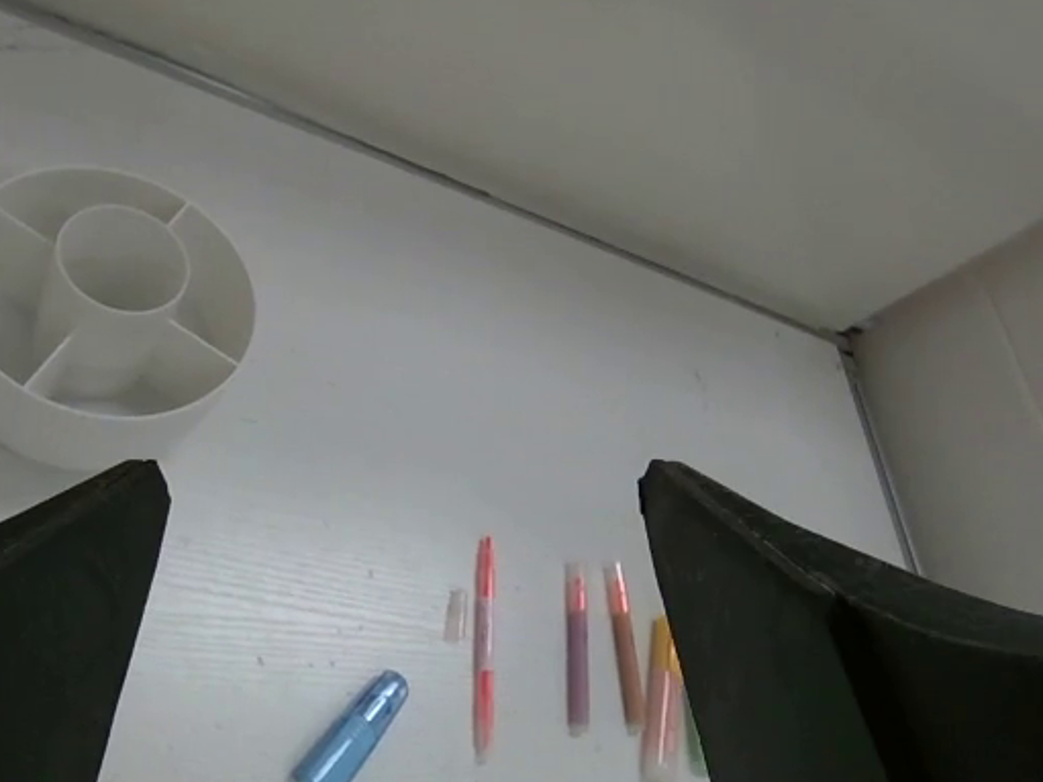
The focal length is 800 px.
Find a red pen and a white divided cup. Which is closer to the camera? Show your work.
Red pen: at (484, 570), depth ≈ 54.9 cm
White divided cup: at (117, 270), depth ≈ 42.1 cm
Comparison: 42.1 < 54.9
Answer: white divided cup
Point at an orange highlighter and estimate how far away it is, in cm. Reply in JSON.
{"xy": [666, 693], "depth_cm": 57.2}
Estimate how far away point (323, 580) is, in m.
0.49
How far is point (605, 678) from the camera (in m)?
0.56
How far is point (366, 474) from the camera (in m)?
0.54
